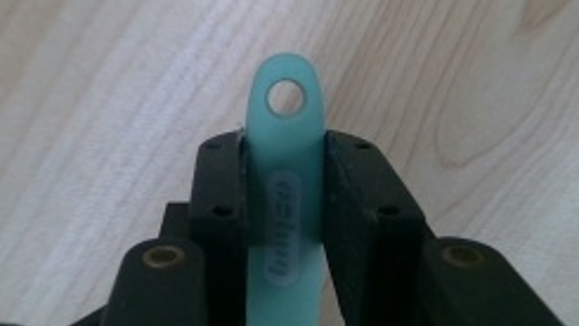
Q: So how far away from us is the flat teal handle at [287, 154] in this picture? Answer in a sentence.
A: The depth is 4 inches.
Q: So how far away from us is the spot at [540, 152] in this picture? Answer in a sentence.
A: The depth is 6 inches.
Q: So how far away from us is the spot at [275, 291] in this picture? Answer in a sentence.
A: The depth is 4 inches.
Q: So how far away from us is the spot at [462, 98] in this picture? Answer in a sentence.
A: The depth is 6 inches.
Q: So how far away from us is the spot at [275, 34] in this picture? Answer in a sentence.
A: The depth is 5 inches.
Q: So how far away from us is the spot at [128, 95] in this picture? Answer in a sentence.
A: The depth is 5 inches.
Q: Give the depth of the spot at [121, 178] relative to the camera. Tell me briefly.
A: Estimated at 5 inches.
